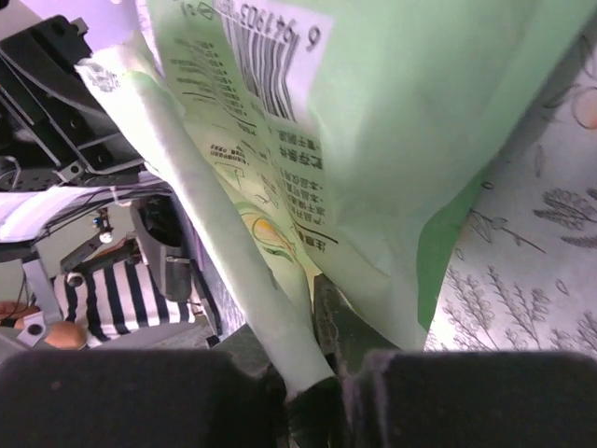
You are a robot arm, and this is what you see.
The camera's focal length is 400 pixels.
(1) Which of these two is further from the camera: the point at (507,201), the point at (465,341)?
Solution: The point at (465,341)
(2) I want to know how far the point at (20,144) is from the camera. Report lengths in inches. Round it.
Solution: 15 inches
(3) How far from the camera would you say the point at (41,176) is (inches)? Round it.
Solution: 16 inches
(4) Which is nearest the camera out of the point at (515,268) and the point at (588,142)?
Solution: The point at (588,142)
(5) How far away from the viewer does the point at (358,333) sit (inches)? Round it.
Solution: 3 inches
